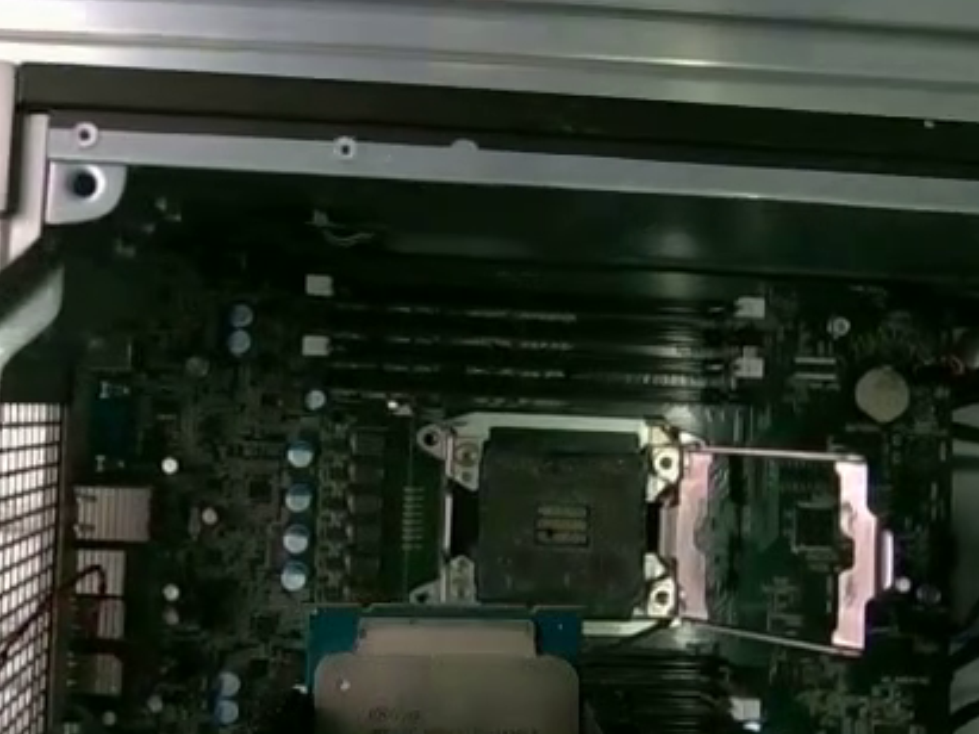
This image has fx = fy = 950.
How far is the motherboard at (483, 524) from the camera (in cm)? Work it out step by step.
Physical span: about 30.3 cm
Edges: (75, 498), (945, 555)
Span in pixels = sqrt((945 - 75)^2 + (555 - 498)^2) = 872 px
Depth = focal length * physical span / span in pixels = 950 * 30.3 / 872 = 33.0 cm
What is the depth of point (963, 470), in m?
0.36
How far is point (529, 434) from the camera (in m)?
0.33
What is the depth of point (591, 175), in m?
0.18
